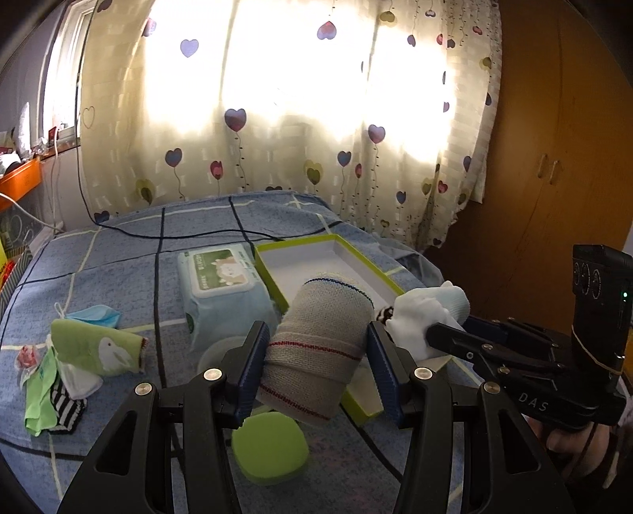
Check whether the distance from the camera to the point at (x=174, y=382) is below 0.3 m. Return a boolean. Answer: True
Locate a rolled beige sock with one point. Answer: (x=321, y=340)
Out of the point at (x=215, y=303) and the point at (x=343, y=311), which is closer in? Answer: point at (x=343, y=311)
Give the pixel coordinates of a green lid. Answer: (x=271, y=447)
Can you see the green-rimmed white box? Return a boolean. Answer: True
